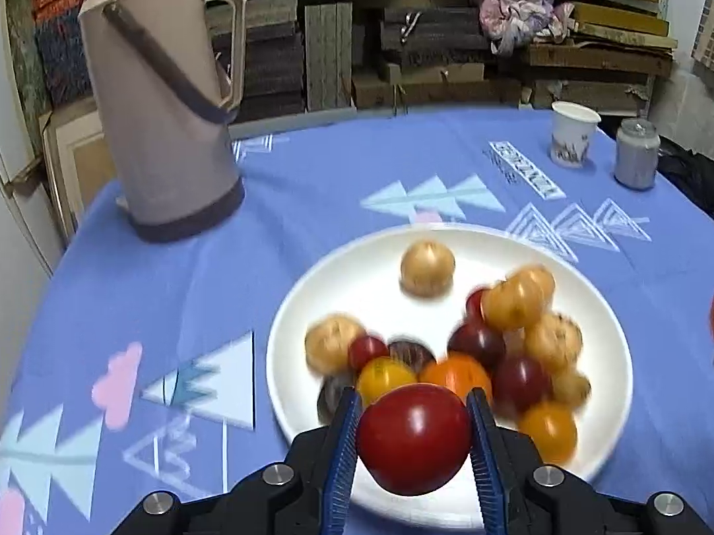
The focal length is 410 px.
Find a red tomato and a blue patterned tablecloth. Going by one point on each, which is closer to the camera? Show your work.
Red tomato: at (414, 439), depth: about 9.8 cm
Blue patterned tablecloth: at (149, 309), depth: about 33.9 cm
Depths: 9.8 < 33.9
Answer: red tomato
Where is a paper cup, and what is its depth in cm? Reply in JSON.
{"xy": [573, 134], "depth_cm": 51.3}
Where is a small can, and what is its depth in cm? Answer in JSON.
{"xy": [635, 154], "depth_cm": 47.4}
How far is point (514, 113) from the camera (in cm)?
70.4
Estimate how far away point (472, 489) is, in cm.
22.4
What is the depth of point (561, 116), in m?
0.506
